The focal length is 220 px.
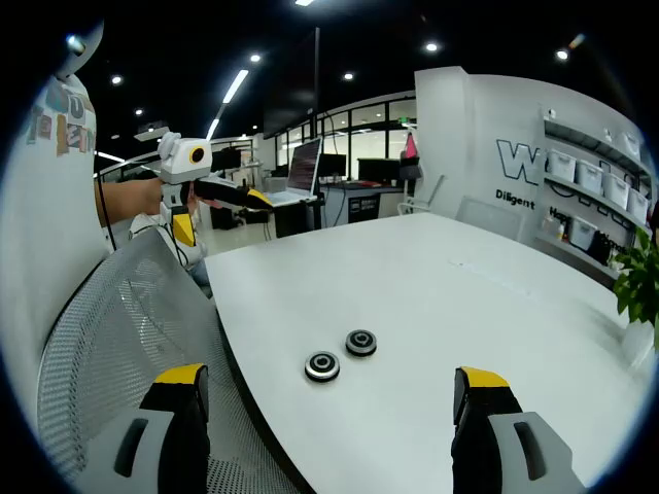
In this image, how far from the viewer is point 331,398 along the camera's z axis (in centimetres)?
20.9

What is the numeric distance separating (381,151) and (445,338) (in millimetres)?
3505

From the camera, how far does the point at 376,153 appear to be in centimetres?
325.3

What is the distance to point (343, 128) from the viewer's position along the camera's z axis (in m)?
3.55

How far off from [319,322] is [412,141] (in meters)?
2.51

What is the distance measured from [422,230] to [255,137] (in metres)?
4.55

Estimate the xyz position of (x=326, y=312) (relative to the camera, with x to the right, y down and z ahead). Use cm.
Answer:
(-0.9, 8.4, 34.9)

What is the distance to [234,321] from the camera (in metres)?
0.32

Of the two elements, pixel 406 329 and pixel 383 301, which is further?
pixel 383 301

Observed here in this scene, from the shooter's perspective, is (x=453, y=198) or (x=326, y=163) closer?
(x=453, y=198)

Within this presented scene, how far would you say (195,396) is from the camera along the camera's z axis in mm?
68

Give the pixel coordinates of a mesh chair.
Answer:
[123,329]

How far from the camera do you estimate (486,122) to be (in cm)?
140.6

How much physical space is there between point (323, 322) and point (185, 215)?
254 millimetres

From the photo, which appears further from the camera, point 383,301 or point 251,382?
point 383,301

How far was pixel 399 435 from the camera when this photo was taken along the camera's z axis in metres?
0.16

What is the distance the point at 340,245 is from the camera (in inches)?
24.00

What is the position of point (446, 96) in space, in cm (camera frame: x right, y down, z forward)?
(123.0, -178.1, 160.2)
